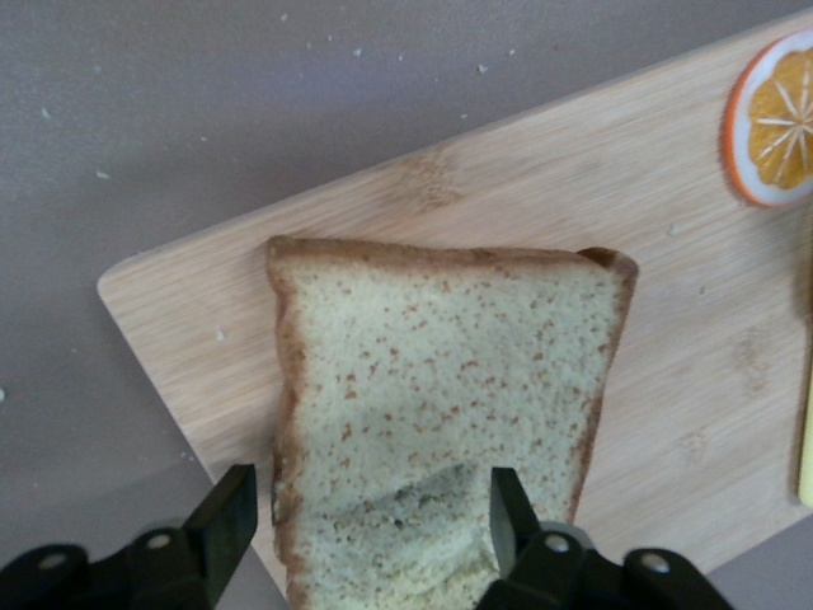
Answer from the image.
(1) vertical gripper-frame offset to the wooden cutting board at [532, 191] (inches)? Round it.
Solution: up 4
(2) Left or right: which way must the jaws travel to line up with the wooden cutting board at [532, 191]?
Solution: right
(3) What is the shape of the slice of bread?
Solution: The slice of bread is roughly square.
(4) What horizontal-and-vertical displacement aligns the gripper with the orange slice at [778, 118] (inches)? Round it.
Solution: right 6; up 5
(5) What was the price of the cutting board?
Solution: The photo cannot show that.
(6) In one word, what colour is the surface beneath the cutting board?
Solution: Grey
